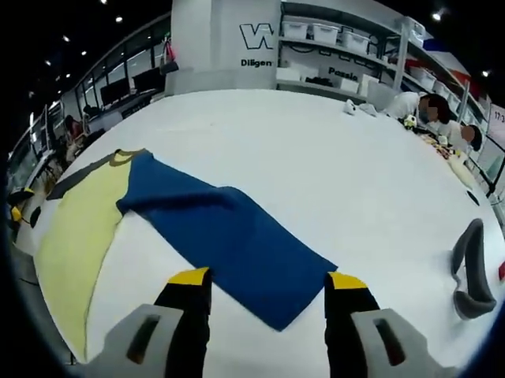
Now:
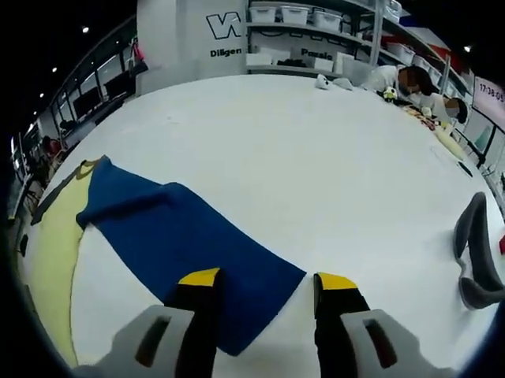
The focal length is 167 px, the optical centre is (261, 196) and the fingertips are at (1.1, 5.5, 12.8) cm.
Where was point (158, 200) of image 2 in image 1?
[211, 200]
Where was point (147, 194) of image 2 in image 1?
[198, 192]
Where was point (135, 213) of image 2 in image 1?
[187, 208]
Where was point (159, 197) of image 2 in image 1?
[213, 197]
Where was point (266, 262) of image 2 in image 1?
[307, 260]
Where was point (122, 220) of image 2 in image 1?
[170, 213]
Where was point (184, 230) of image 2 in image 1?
[239, 229]
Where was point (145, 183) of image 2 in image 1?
[195, 182]
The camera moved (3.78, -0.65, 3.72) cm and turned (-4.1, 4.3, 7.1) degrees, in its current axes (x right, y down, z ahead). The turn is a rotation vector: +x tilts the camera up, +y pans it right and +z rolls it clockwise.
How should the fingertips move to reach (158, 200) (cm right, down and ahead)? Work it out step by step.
Same point in image 1: (211, 200)
Lens distortion: too large to triangulate
Estimated depth ≈ 16.0 cm
Right of the camera ≈ -11.5 cm
Down from the camera ≈ 0.4 cm
From the fingertips = (right, down, depth) − fingertips = (-11.5, 0.4, 16.0) − (1.1, 5.5, 12.8) = (-12.6, -5.1, 3.2) cm
Is that point where the fingertips would close? no
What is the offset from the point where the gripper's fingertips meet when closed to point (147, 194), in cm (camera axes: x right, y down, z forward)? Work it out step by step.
Same point in image 1: (198, 192)
Lens distortion: too large to triangulate
Estimated depth ≈ 16.0 cm
Right of the camera ≈ -13.3 cm
Down from the camera ≈ -0.3 cm
From the fingertips = (right, down, depth) − fingertips = (-13.3, -0.3, 16.0) − (1.1, 5.5, 12.8) = (-14.4, -5.8, 3.2) cm
Is that point where the fingertips would close? no
